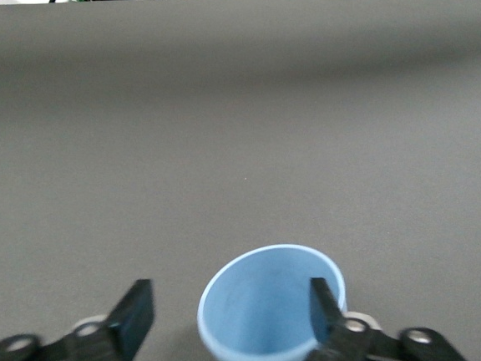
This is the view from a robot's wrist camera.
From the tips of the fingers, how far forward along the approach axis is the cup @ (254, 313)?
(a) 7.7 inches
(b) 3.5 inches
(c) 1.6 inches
c
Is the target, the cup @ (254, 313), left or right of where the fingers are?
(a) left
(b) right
b
